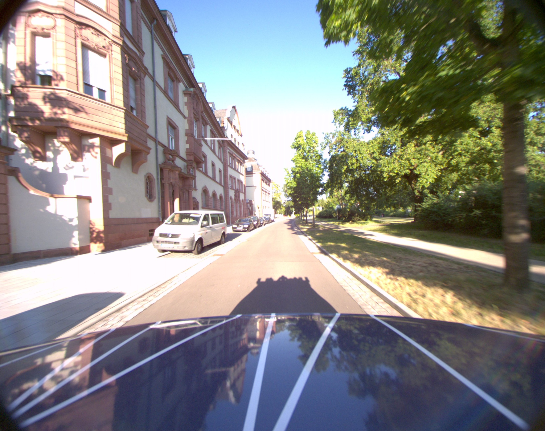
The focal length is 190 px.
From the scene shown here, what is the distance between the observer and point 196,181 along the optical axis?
20360mm

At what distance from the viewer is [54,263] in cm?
748

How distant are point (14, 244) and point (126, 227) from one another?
3.62m

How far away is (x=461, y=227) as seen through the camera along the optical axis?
861cm

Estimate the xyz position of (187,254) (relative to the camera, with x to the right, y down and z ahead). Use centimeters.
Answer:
(-351, 152, 780)

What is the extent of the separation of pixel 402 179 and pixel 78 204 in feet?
53.7

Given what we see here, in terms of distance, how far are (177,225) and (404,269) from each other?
33.4ft

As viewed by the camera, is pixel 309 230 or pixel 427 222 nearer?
pixel 427 222

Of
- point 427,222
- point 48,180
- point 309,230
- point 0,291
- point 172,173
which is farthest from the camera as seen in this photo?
point 309,230

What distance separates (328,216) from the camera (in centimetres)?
4678

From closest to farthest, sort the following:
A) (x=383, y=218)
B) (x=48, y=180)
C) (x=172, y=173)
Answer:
(x=48, y=180) → (x=172, y=173) → (x=383, y=218)

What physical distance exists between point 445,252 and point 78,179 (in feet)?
55.6

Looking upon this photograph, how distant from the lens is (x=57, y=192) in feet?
27.0

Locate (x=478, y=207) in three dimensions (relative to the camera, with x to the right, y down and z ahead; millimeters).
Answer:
(8568, -412, 7999)

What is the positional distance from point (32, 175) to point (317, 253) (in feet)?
45.2

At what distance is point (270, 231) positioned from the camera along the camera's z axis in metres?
19.4

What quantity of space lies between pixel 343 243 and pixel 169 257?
11145 millimetres

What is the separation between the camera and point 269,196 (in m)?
72.8

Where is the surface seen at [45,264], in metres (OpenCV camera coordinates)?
(-8.70, 1.79, 7.32)

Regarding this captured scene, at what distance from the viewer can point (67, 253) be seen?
7.81m

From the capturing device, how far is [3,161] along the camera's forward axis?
6547 millimetres

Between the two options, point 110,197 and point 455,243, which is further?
point 455,243
